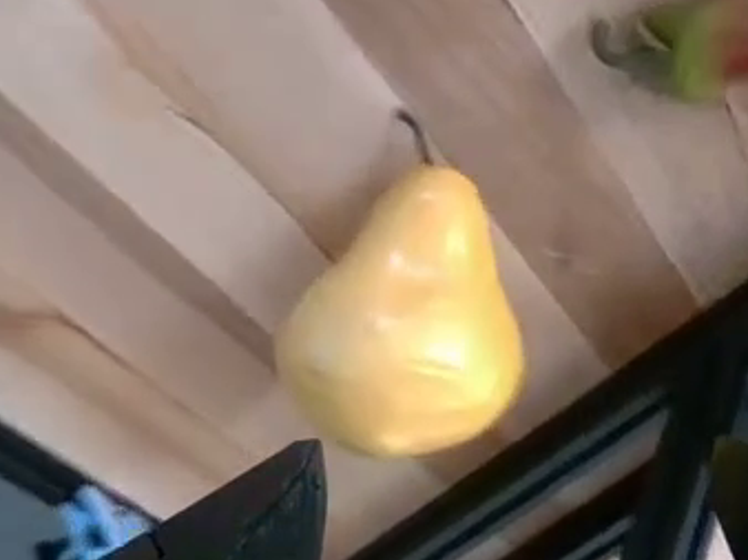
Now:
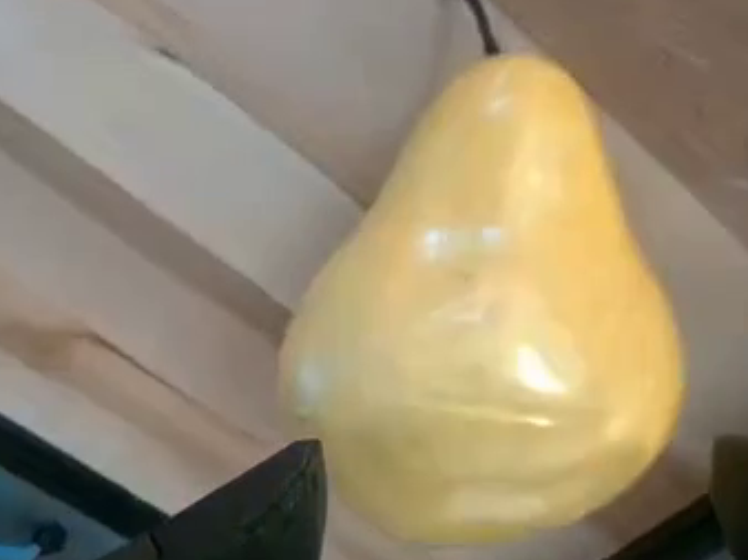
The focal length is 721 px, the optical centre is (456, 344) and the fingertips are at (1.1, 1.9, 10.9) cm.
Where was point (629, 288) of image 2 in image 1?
[498, 312]
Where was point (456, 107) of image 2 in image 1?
[408, 193]
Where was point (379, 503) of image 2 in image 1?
[354, 426]
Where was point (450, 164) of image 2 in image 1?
[411, 227]
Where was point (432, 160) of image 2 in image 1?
[393, 223]
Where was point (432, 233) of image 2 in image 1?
[392, 269]
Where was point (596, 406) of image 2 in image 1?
[478, 379]
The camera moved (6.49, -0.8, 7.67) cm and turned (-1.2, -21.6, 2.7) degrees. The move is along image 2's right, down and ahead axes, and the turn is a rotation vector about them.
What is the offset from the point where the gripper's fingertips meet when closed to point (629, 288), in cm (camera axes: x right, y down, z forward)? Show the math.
Same point in image 1: (498, 312)
Lens distortion: small
Corrected for the turn = (498, 312) rotated by (1.2, 21.6, -2.7) degrees = (789, 284)
Disparity in x = 789 - 629 = 160 px
Pixels from centre = 789 - 456 = 333 px
Depth = (focal length * move right - pixels from centre * move ahead) / disparity = (721 * 6.49 - 333 * 7.67) / 160 = (4679.29 - 2554.11) / 160 = 2125.18 / 160 = 13.3 cm
Right of the camera = (x - centre x) * depth / focal length = (629 - 456) * 13.3 / 721 = 3.2 cm
Down from the camera = (y - centre y) * depth / focal length = (288 - 344) * 13.3 / 721 = -1.0 cm
Offset = (right, down, depth) - fingertips = (3.2, -1.0, 13.3) - (1.1, 1.9, 10.9) = (2.1, -2.9, 2.4) cm
Is that point where the fingertips would close? no
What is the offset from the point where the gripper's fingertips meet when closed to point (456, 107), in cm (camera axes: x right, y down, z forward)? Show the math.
Same point in image 1: (408, 193)
Lens distortion: small
Corrected for the turn = (408, 193) rotated by (1.2, 21.6, -2.7) degrees = (680, 166)
Disparity in x = 680 - 456 = 224 px
Pixels from centre = 680 - 456 = 224 px
Depth = (focal length * move right - pixels from centre * move ahead) / disparity = (721 * 6.49 - 224 * 7.67) / 224 = (4679.29 - 1718.08) / 224 = 2961.21 / 224 = 13.2 cm
Right of the camera = (x - centre x) * depth / focal length = (456 - 456) * 13.2 / 721 = 0.0 cm
Down from the camera = (y - centre y) * depth / focal length = (107 - 344) * 13.2 / 721 = -4.3 cm
Offset = (right, down, depth) - fingertips = (0.0, -4.3, 13.2) - (1.1, 1.9, 10.9) = (-1.1, -6.2, 2.3) cm
Is that point where the fingertips would close? no
